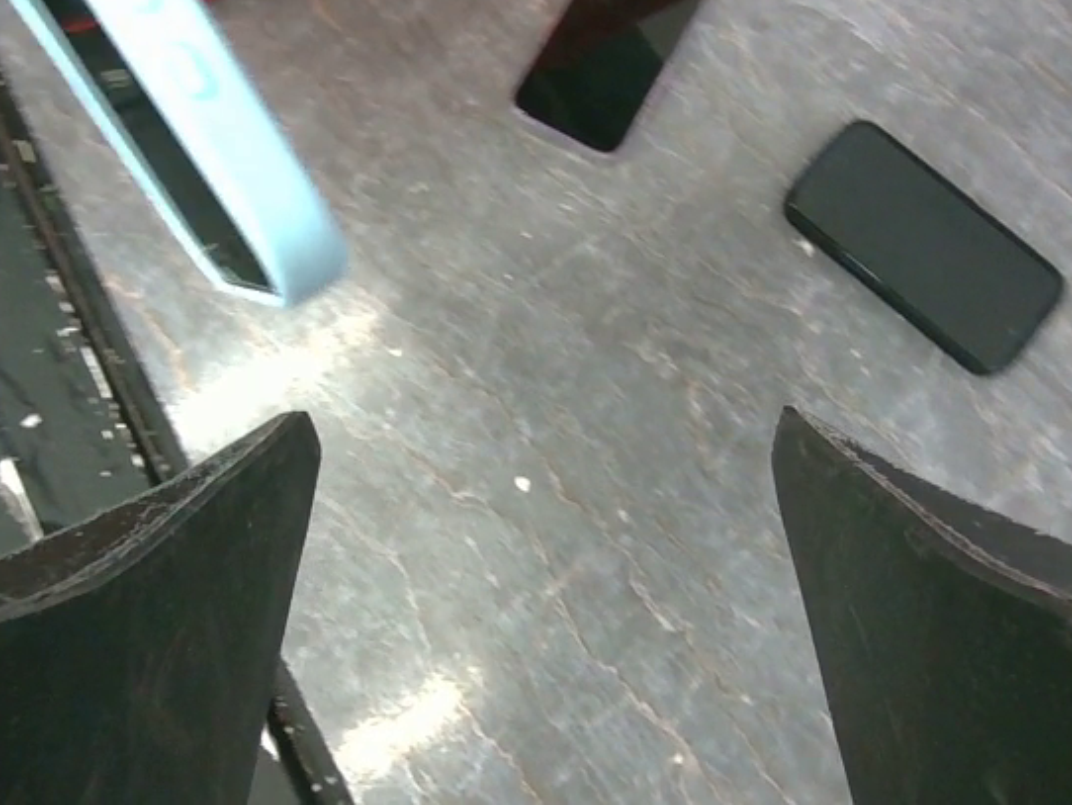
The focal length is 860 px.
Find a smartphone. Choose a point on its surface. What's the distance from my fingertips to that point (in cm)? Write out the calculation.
Where the fingertips would meet: pixel (544, 433), depth ≈ 14.9 cm
Smartphone: pixel (877, 210), depth ≈ 46.9 cm
Forward = object depth − fingertip depth = 46.9 − 14.9 = 32.0 cm
Right of the fingertips ≈ 17.9 cm
Down from the fingertips ≈ -8.5 cm
Distance = √(forward² + right² + down²) = √(32.0² + 17.9² + (-8.5)²) = 37.6 cm
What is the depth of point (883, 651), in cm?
10.2
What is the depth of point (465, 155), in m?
0.486
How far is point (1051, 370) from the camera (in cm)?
46.3
